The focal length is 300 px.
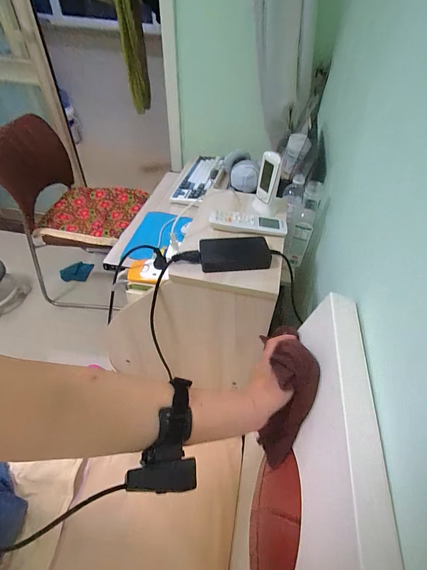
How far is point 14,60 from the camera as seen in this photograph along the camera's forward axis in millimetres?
1615

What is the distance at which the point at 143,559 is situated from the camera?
24.65 inches

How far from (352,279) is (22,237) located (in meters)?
2.394

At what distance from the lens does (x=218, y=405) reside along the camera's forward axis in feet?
1.097

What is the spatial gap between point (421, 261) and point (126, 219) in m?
1.242

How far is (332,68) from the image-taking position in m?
1.212

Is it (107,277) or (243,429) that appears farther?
(107,277)

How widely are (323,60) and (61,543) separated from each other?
1.757 metres

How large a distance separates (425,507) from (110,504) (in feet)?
2.399

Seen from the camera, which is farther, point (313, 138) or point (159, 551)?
point (313, 138)

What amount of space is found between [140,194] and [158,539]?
145.6cm

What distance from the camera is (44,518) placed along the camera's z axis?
65.1 centimetres

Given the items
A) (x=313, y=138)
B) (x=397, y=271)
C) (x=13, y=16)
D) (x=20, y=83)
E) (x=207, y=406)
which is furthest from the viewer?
(x=20, y=83)

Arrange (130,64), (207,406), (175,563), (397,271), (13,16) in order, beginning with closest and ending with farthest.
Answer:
(207,406)
(175,563)
(397,271)
(13,16)
(130,64)

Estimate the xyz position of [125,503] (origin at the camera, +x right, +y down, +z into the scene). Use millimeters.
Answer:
(-207, 518, 709)

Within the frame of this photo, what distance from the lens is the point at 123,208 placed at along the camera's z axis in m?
1.573

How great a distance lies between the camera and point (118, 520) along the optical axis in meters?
0.681

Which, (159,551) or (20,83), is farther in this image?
(20,83)

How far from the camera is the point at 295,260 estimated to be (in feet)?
2.726

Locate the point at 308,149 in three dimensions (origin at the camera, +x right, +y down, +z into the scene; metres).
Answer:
(0.394, -0.555, 1.252)

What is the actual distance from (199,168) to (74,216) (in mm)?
704

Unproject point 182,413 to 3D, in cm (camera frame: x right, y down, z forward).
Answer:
(-3.2, 13.4, 31.3)

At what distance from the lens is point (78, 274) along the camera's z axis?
1.944 m
